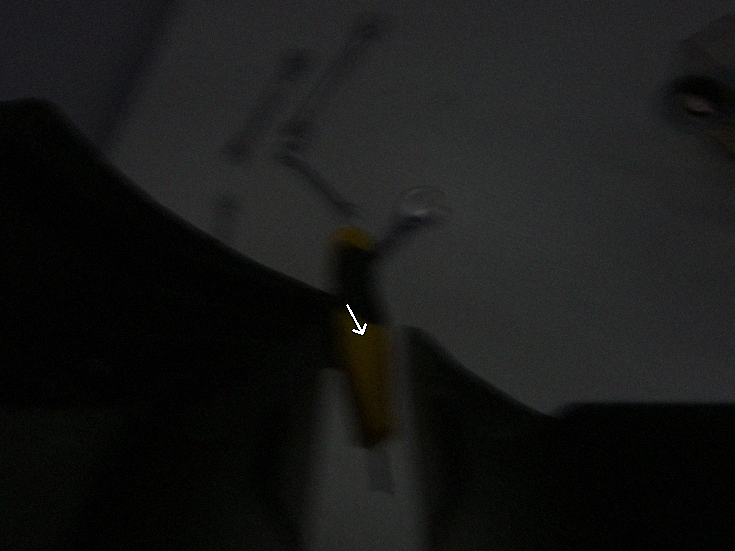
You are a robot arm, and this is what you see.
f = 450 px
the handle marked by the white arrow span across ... 0.015 meters
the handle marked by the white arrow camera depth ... 0.135 meters
